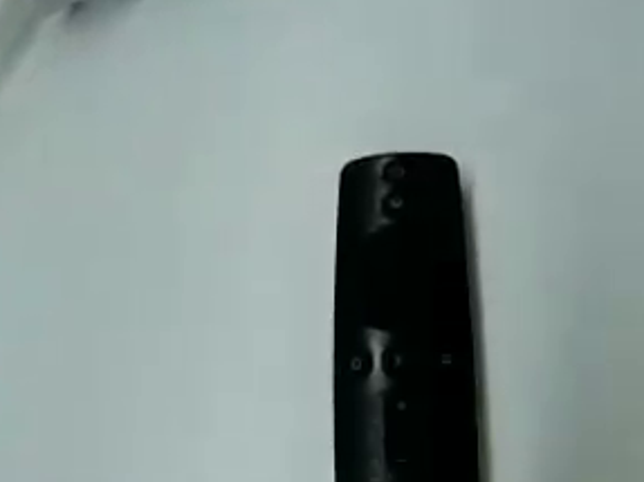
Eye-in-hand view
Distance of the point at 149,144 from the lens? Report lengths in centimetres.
Approx. 20 centimetres

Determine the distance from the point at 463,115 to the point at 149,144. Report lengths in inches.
Approx. 5 inches

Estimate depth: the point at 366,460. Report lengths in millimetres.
Approx. 103 millimetres

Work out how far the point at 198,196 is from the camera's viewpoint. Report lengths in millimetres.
Approx. 178 millimetres

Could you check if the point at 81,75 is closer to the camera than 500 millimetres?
Yes

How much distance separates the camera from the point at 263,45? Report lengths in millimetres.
Approx. 212 millimetres

